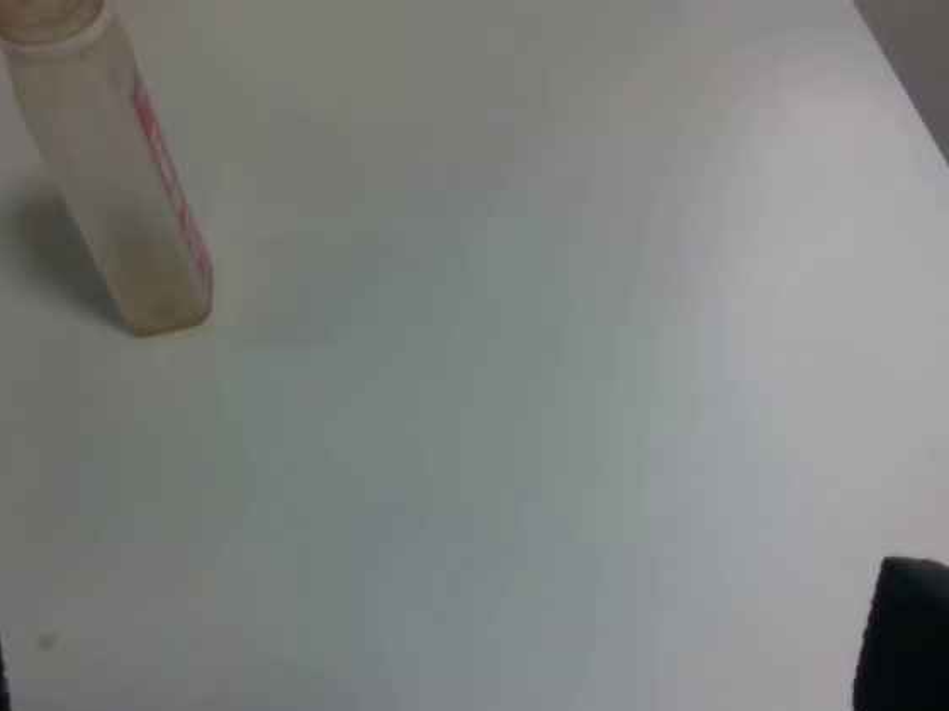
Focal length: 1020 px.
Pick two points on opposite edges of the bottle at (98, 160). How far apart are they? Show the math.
Real size ≈ 4.1 cm
Opposite edges: (55, 177), (162, 137)
Size in pixels = √((162 − 55)² + (177 − 137)²) = 114 px
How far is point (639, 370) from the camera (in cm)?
40.4
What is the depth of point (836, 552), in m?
0.350
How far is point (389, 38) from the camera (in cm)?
55.2
